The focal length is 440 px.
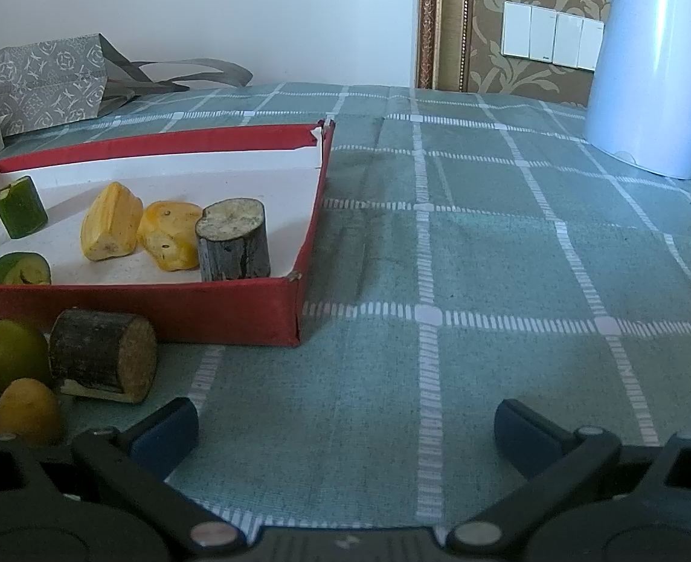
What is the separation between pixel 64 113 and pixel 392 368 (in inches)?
22.38

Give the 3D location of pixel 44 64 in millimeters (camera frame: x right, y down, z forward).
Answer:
(-408, -299, 461)

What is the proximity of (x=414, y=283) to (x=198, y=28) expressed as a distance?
29.28 inches

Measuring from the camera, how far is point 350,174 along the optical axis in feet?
1.09

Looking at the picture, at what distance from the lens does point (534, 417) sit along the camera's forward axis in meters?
0.11

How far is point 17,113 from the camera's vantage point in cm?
48.0

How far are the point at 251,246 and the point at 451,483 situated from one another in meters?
0.13

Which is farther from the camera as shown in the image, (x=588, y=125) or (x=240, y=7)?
(x=240, y=7)

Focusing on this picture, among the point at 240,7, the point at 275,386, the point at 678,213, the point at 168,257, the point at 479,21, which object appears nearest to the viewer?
the point at 275,386

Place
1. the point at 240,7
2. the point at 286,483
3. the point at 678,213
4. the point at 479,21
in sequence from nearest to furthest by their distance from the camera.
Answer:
the point at 286,483
the point at 678,213
the point at 479,21
the point at 240,7

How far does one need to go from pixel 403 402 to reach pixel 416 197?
0.17 metres

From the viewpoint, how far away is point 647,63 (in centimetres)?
34.8

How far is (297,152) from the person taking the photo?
325 millimetres

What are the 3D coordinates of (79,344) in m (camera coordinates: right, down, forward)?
(-0.097, 0.022, 0.143)

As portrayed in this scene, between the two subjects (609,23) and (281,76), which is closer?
(609,23)

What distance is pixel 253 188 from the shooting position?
304 mm

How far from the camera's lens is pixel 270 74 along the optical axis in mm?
759

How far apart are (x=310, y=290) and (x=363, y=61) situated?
652 millimetres

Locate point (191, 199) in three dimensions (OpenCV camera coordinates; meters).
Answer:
(-0.105, -0.056, 0.294)

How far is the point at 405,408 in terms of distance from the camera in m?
0.16

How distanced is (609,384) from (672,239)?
183 mm

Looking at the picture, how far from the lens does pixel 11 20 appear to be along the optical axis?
26.49 inches

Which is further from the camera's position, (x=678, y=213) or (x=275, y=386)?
(x=678, y=213)
